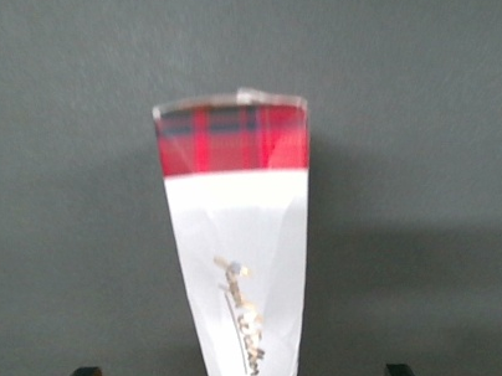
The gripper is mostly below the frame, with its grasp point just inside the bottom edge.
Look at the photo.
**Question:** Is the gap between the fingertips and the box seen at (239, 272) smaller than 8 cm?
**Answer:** yes

